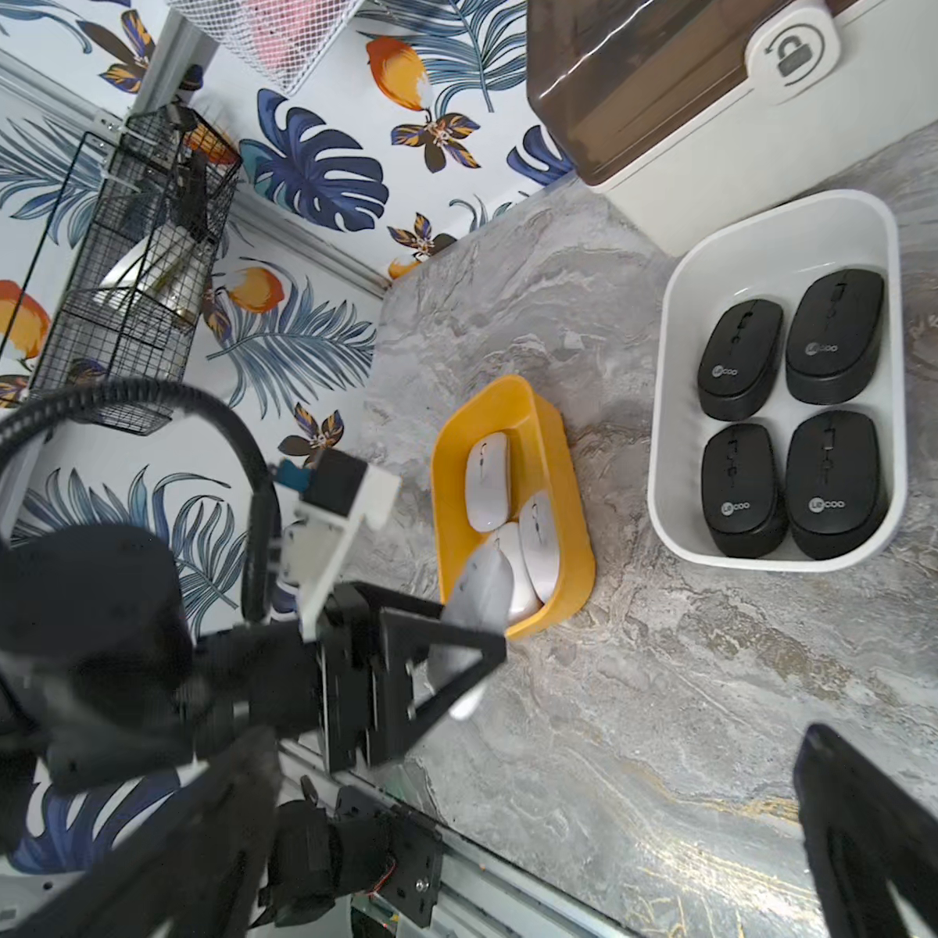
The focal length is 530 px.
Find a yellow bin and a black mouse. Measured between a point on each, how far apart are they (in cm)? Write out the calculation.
Yellow bin: pixel (506, 408), depth ≈ 59.5 cm
Black mouse: pixel (840, 314), depth ≈ 37.2 cm
Offset in the image plane ≈ 25.7 cm
Depth offset = 59.5 - 37.2 = 22.3 cm
Distance = sqrt(offset in the image plane^2 + depth offset^2) = sqrt(25.7^2 + 22.3^2) = 34.0 cm
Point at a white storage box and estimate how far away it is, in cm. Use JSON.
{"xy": [762, 259], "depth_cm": 42.1}
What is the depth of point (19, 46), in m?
0.601
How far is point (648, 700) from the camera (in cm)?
42.5
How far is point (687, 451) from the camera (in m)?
0.435
